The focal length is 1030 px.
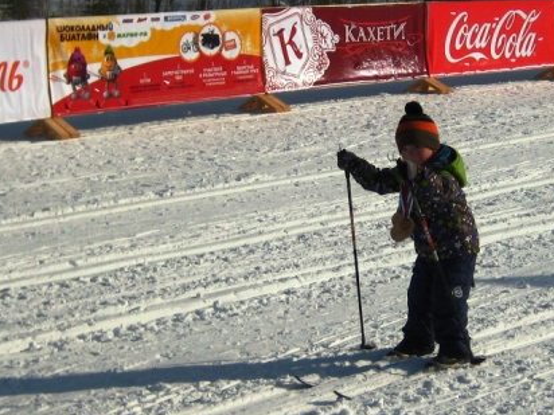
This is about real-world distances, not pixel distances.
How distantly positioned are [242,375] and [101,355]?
0.97 metres

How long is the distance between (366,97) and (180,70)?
3.57m

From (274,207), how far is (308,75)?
22.5 feet

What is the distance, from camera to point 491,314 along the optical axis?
6.77 meters

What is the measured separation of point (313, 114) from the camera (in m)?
15.5

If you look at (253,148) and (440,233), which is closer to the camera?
(440,233)

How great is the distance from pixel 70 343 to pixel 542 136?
27.4 feet

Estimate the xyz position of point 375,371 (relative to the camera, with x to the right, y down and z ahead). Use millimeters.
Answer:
(572, 941, 5936)

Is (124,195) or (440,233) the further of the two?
(124,195)

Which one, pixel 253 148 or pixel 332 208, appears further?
pixel 253 148

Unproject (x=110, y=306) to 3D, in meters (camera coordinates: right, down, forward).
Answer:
(-1.15, 0.69, 7.33)

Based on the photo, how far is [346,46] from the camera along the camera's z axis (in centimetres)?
1685

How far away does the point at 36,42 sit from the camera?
1400cm

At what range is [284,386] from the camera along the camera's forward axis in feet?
19.0

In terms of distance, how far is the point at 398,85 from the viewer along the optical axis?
18.3 meters

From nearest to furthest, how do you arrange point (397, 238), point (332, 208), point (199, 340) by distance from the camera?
1. point (397, 238)
2. point (199, 340)
3. point (332, 208)

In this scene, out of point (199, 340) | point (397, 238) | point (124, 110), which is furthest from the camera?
point (124, 110)

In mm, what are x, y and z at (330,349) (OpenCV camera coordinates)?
(329, 868, 6322)

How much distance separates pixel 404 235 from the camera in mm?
5558

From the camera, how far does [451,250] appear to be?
18.5 ft

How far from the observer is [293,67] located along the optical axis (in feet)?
53.5

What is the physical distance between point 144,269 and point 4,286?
1040 millimetres

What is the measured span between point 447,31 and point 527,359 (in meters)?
12.8
